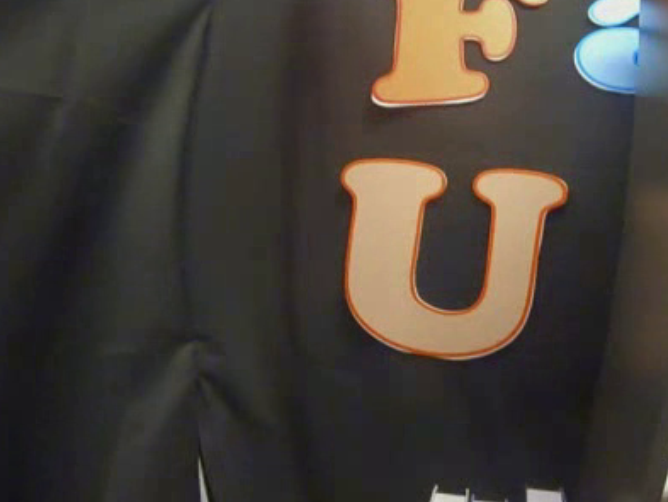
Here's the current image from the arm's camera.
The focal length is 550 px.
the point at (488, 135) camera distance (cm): 74.8
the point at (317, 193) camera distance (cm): 83.3
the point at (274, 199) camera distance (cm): 84.4
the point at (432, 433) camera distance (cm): 75.3
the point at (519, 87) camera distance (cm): 74.1
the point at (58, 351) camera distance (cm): 62.1
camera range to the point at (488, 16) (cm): 76.9
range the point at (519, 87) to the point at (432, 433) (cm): 60.0
